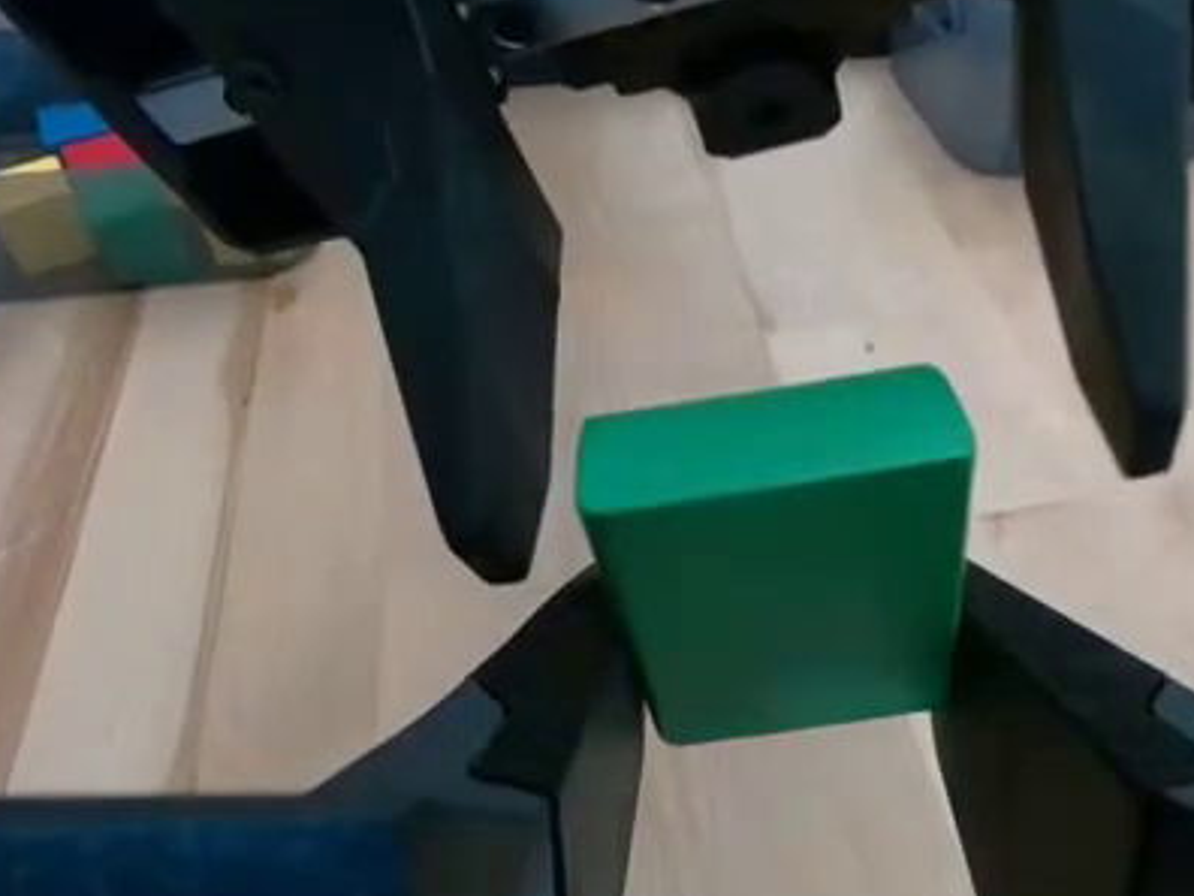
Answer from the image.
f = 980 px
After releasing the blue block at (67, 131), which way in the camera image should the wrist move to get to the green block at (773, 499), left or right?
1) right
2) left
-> 1
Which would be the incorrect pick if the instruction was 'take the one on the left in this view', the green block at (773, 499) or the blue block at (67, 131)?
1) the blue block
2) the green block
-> 2
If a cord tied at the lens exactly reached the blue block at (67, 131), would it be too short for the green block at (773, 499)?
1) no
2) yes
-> 1
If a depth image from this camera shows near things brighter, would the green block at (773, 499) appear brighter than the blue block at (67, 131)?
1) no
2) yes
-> 2
